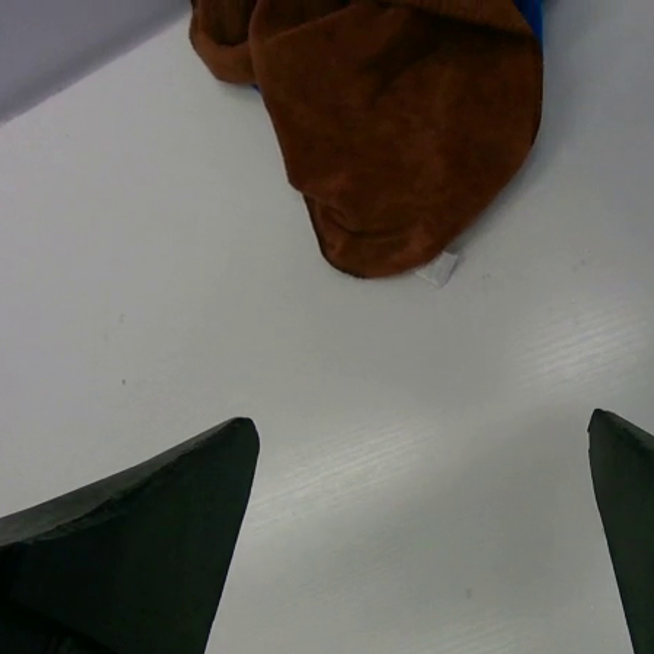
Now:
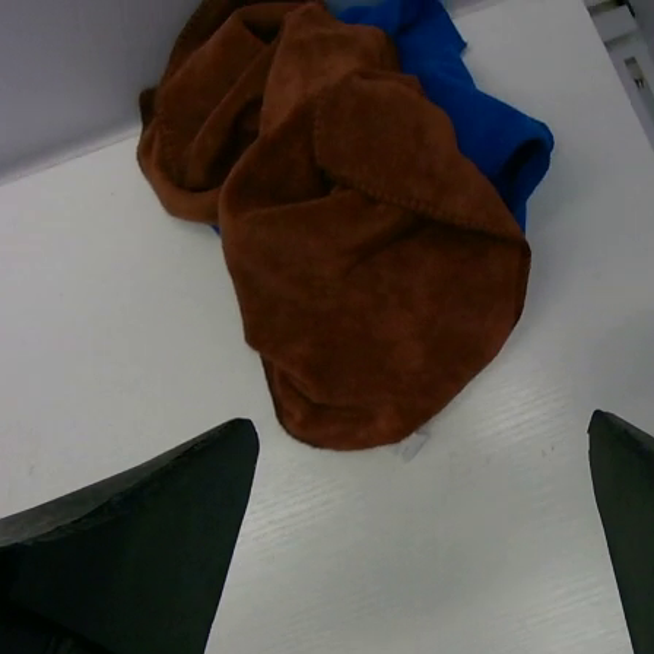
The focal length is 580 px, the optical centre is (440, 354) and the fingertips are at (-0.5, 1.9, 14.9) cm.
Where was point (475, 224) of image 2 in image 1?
[480, 17]
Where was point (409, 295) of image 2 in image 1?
[430, 111]
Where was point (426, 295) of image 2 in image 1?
[445, 107]
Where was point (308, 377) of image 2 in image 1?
[344, 205]
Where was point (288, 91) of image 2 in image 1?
out of view
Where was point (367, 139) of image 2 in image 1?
out of view
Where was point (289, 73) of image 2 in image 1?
out of view
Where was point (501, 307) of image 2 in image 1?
[519, 112]
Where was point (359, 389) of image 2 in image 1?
[391, 211]
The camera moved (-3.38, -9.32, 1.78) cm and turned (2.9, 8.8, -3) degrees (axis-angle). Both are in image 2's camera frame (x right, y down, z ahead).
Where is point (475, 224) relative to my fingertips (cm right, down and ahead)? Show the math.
In image 1: (480, 17)
Lens distortion: small
Corrected for the turn = (480, 17) rotated by (-2.9, -8.8, 3) degrees = (407, 56)
Parallax in y = 56 - 224 = -168 px
Pixels from centre = 56 - 354 = -298 px
Depth = (focal length * move down - pixels from centre * move ahead) / parallax = (580 * (-9.32) - (-298) * 1.78) / (-168) = (-5405.6 - (-530.44)) / (-168) = -4875.16 / (-168) = 29.0 cm
Right of the camera = (x - centre x) * depth / focal length = (475 - 440) * 29.0 / 580 = 1.8 cm
Down from the camera = (y - centre y) * depth / focal length = (224 - 354) * 29.0 / 580 = -6.5 cm
Offset = (right, down, depth) - fingertips = (1.8, -6.5, 29.0) - (-0.5, 1.9, 14.9) = (2.3, -8.4, 14.1) cm
Between the fingers? no
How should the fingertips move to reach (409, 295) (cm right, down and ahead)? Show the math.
In image 1: (430, 111)
Lens distortion: small
Corrected for the turn = (430, 111) rotated by (-2.9, -8.8, 3) degrees = (353, 140)
Parallax in y = 140 - 295 = -155 px
Pixels from centre = 140 - 354 = -214 px
Depth = (focal length * move down - pixels from centre * move ahead) / parallax = (580 * (-9.32) - (-214) * 1.78) / (-155) = (-5405.6 - (-380.92)) / (-155) = -5024.68 / (-155) = 32.4 cm
Right of the camera = (x - centre x) * depth / focal length = (409 - 440) * 32.4 / 580 = -1.7 cm
Down from the camera = (y - centre y) * depth / focal length = (295 - 354) * 32.4 / 580 = -3.3 cm
Offset = (right, down, depth) - fingertips = (-1.7, -3.3, 32.4) - (-0.5, 1.9, 14.9) = (-1.2, -5.2, 17.5) cm
Between the fingers? no
